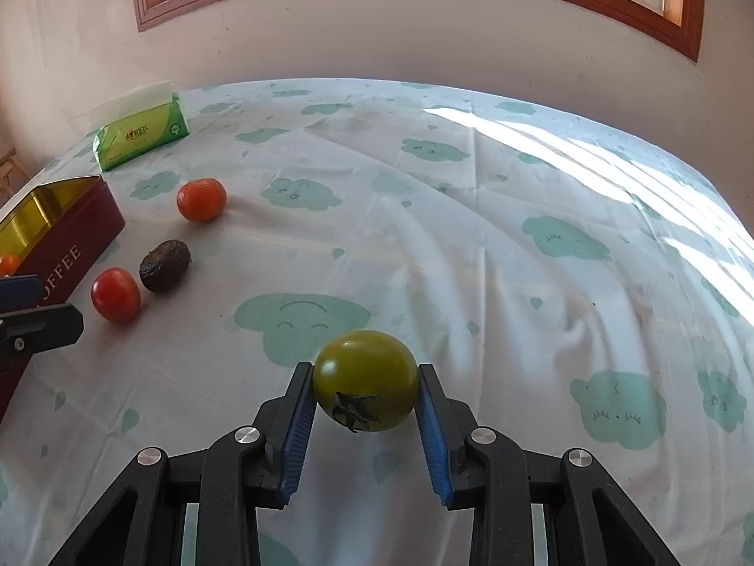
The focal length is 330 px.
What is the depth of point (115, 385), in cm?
13.7
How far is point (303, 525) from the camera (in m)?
0.10
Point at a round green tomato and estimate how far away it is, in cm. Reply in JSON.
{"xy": [366, 374], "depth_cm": 10.1}
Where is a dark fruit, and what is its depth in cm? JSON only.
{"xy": [165, 264], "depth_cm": 16.8}
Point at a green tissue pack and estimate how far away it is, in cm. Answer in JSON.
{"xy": [144, 130], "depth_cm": 32.2}
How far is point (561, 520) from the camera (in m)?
0.05
